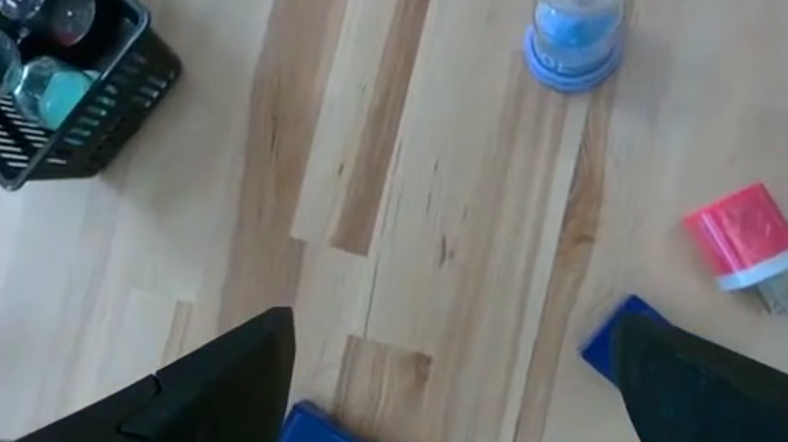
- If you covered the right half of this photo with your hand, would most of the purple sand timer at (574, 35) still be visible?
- no
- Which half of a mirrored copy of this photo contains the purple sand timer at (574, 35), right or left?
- left
